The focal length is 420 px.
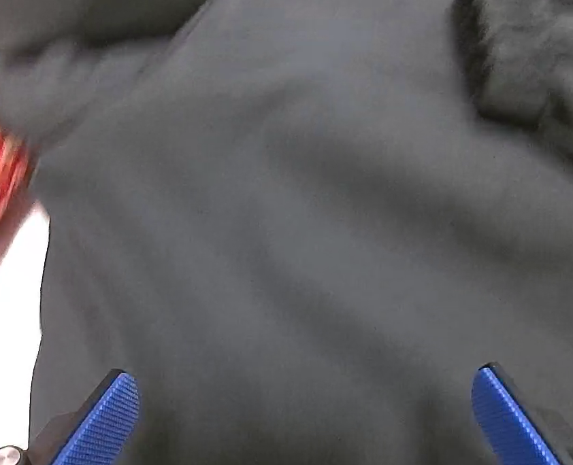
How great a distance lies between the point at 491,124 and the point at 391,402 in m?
0.127

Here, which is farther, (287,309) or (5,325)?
(5,325)

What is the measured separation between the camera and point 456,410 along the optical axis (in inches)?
5.40

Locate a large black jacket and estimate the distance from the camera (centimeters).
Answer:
(307,213), 17.4 centimeters

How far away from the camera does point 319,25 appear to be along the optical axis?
0.635 feet

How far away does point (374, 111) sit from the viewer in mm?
174

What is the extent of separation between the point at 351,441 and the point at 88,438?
9.8cm

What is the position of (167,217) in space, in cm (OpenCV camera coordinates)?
(-5.4, -0.7, 18.5)

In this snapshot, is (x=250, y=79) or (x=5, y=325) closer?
(x=250, y=79)

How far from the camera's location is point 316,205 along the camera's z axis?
0.572 feet

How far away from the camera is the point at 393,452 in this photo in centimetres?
13.8

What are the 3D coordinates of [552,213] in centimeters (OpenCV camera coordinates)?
(10.9, -0.9, 14.8)

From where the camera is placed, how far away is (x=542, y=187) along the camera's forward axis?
0.499ft

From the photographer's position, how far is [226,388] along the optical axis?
0.157 m

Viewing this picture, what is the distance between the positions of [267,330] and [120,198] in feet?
0.317

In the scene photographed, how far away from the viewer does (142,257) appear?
182mm

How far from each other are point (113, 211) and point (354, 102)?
123mm
